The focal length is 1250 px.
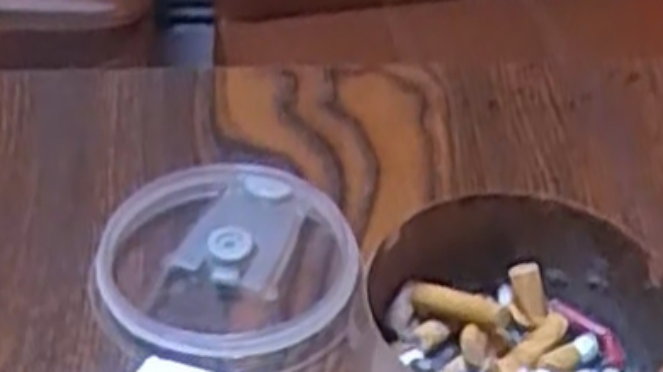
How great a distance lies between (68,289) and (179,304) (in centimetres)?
3.6

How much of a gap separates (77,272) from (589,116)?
19.9cm

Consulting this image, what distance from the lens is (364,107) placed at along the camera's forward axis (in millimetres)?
482

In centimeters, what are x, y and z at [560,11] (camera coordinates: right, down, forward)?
(19.8, -15.1, 109.9)

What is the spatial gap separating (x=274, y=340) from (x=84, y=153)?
0.412ft

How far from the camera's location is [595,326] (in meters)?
0.374

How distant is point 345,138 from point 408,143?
0.92 inches

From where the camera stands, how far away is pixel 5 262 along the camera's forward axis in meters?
0.404

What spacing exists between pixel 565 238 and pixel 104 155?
0.172m

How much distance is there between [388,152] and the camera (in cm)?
45.6

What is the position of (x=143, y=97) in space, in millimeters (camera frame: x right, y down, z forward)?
(-69, -33, 464)

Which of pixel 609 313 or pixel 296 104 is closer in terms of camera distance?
pixel 609 313

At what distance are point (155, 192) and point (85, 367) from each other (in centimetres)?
6.5

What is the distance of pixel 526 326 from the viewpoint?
15.02 inches

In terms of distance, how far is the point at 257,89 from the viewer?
47.9 cm

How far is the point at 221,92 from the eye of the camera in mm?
466

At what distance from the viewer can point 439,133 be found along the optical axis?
458 mm

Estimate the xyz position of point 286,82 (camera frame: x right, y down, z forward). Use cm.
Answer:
(-1.7, -3.9, 48.1)

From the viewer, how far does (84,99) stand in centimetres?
46.9
